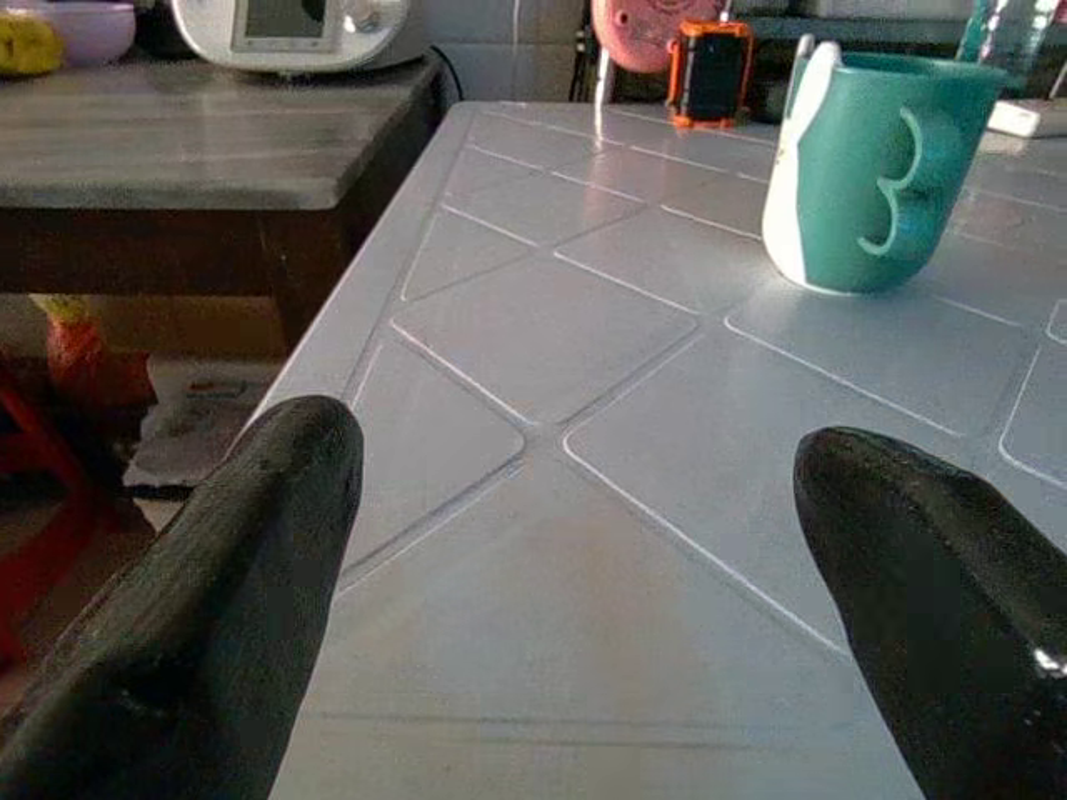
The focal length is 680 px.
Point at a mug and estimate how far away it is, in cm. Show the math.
Pixel: (867, 157)
Edges: (777, 151), (961, 191)
Span in pixels = sqrt((961 - 777)^2 + (191 - 151)^2) = 188 px
Physical span: about 7.3 cm
Depth = focal length * physical span / span in pixels = 680 * 7.3 / 188 = 26.4 cm
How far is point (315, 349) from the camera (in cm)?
24.8
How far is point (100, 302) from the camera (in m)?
0.961
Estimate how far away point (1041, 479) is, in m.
0.194
